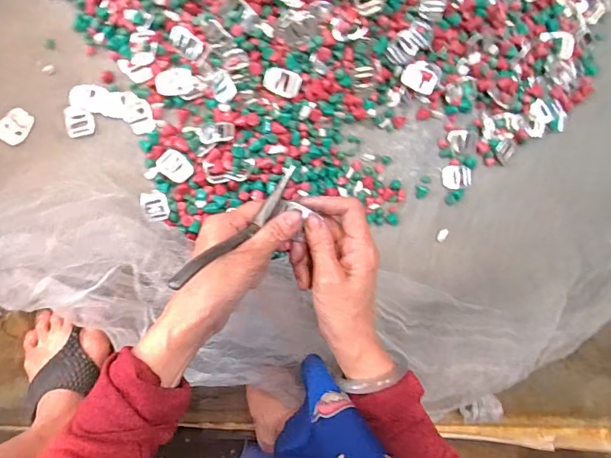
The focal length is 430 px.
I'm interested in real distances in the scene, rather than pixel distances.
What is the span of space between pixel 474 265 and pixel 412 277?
0.259 feet

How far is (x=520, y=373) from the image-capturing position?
464 mm

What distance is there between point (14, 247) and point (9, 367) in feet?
0.64

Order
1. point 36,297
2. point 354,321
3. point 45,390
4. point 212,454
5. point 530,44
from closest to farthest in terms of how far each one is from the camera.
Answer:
1. point 354,321
2. point 36,297
3. point 45,390
4. point 530,44
5. point 212,454

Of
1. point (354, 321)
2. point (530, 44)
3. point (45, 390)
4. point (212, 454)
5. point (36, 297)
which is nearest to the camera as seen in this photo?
point (354, 321)

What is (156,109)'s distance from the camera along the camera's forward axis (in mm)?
501

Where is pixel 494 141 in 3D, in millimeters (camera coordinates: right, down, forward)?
(240, -111, 551)

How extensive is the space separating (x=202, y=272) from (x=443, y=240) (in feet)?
1.20

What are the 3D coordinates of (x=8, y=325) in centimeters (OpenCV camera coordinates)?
(-36.3, 11.7, 50.5)

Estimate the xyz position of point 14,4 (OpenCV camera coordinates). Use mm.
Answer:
(-334, -257, 475)

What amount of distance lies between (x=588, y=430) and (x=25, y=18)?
3.021ft

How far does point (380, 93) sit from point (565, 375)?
0.48 metres

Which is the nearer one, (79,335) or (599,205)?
(79,335)

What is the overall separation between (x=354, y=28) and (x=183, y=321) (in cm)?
36.7

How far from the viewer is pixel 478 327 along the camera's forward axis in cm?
48.8

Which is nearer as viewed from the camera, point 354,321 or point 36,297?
point 354,321

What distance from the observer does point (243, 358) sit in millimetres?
402

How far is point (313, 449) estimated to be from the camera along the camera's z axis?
0.33 m

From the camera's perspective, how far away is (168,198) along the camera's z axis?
508mm

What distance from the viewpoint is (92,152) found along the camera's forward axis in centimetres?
49.7

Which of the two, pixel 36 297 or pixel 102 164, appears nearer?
pixel 36 297

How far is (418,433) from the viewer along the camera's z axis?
0.33 metres

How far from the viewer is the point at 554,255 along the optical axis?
1.790ft
